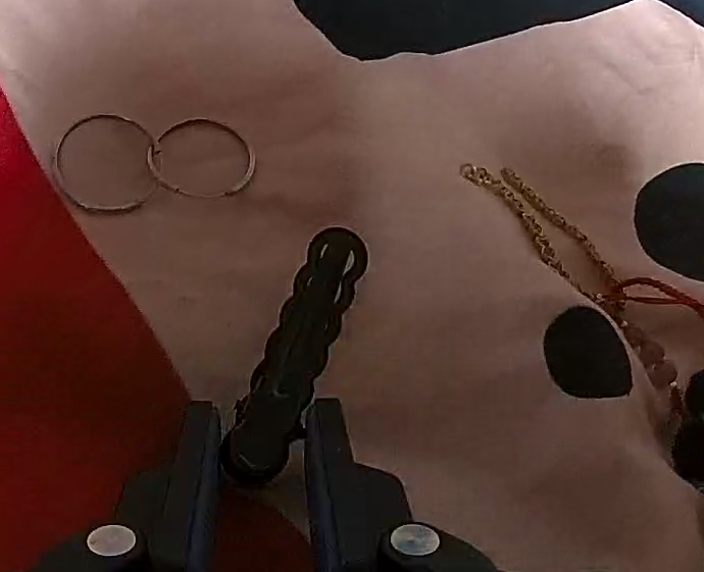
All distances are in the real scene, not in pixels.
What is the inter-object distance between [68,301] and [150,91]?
68 mm

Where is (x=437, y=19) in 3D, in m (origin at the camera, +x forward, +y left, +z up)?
(0.210, -0.033, 0.095)

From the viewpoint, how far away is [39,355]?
0.12 m

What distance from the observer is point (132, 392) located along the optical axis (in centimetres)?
12.2

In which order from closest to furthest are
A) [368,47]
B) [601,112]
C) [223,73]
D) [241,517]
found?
[241,517] < [223,73] < [368,47] < [601,112]

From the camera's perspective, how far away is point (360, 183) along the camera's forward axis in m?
0.17

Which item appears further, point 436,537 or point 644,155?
point 644,155

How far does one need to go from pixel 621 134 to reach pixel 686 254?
0.06 meters

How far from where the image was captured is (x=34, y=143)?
142 millimetres

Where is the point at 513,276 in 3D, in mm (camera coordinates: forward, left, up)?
(157, -41, 2)

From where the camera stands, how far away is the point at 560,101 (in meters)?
0.23

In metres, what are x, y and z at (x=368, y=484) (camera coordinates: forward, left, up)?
(0.095, -0.003, -0.031)

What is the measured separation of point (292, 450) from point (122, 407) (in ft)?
0.12

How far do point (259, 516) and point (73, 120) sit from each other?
11.0 centimetres

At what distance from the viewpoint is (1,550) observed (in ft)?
0.30

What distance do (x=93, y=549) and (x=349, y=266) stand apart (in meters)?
0.08

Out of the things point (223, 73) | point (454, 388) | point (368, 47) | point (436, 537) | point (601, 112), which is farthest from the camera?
point (601, 112)

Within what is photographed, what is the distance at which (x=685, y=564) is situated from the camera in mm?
120

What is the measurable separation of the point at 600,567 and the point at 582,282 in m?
0.10

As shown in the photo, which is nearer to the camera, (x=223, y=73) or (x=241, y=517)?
(x=241, y=517)

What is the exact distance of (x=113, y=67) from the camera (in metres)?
0.16

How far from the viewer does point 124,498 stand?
0.09 m
